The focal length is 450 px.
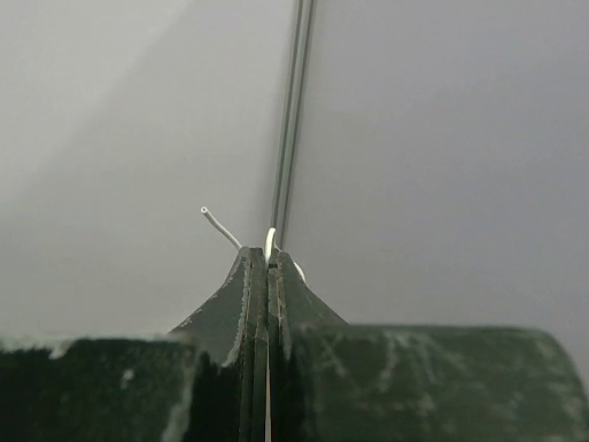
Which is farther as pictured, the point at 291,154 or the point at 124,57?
the point at 291,154

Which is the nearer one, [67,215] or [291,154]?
[67,215]

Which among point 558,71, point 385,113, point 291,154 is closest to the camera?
point 558,71

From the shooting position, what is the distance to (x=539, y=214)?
65.6 cm

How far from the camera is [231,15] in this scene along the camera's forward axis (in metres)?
0.722

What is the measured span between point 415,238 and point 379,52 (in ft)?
1.081

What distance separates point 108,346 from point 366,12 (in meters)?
0.807

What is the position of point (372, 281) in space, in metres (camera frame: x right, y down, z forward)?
(0.156, 0.122, 0.920)

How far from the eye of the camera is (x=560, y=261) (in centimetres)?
65.6

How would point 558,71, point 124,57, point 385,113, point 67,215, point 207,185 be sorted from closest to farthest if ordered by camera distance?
point 558,71 < point 124,57 < point 67,215 < point 385,113 < point 207,185

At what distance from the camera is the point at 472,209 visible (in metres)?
0.725

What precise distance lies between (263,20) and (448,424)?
0.828m

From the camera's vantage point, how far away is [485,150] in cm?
68.1

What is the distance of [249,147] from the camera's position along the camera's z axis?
90.3 cm

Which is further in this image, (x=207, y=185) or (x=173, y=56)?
(x=207, y=185)

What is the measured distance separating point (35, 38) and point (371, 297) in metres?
0.730

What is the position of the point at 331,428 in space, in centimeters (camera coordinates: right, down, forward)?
(0.3, 1.4, 3.1)

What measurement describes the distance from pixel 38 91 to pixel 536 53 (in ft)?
2.149

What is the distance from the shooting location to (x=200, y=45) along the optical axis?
0.710 meters

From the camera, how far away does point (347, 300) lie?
3.228 feet

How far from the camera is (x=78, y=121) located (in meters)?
0.627

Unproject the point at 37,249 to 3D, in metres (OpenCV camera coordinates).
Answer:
(-0.392, 0.044, 0.669)

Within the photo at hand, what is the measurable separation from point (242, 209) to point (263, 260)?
847 millimetres
